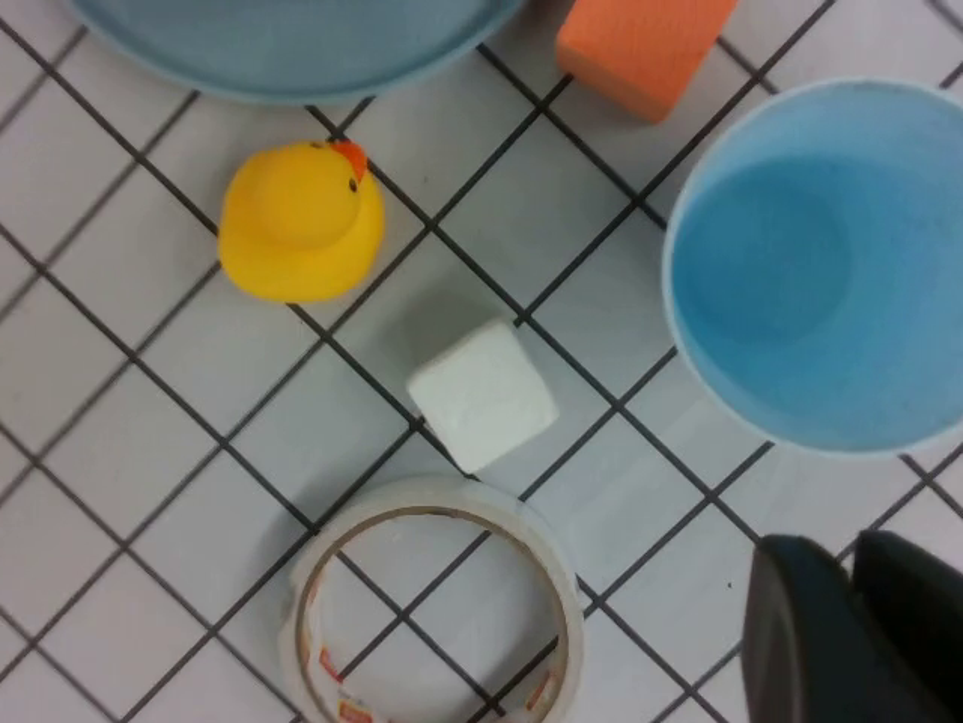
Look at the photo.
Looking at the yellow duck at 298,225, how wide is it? 4.8cm.
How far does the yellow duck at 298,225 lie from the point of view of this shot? 25.6cm.
